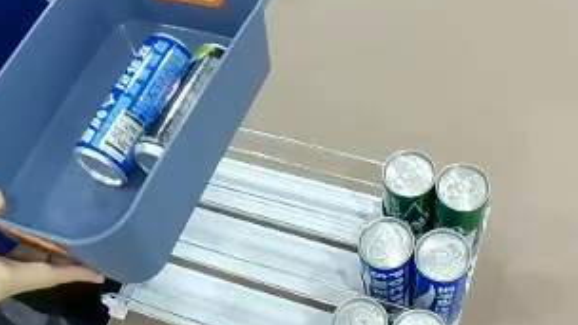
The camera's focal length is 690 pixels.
> To push the dark can at pixel <385, 242> closer to the blue can at pixel <135, 103>, which way in the camera image should the gripper shove it, left or right?
left
> Which way in the image would the dark can at pixel <385, 242> need to slide to cover the blue can at pixel <135, 103>, left or right?
left
